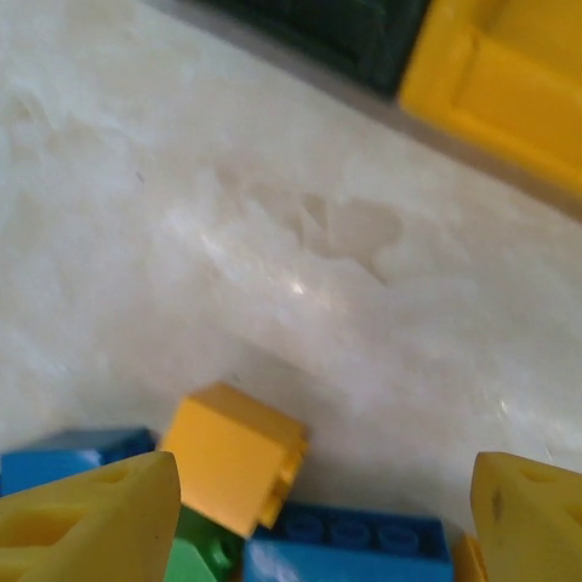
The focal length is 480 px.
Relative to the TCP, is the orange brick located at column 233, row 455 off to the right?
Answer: no
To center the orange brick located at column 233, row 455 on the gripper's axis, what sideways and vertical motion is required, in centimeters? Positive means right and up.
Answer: (-2.9, -3.8)
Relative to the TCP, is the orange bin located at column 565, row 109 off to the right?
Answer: yes
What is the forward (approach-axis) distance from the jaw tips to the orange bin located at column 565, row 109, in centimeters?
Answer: 6.9
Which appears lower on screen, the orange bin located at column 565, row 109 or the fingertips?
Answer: the fingertips
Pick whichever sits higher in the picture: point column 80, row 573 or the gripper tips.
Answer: the gripper tips
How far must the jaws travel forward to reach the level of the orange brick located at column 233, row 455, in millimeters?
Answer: 45
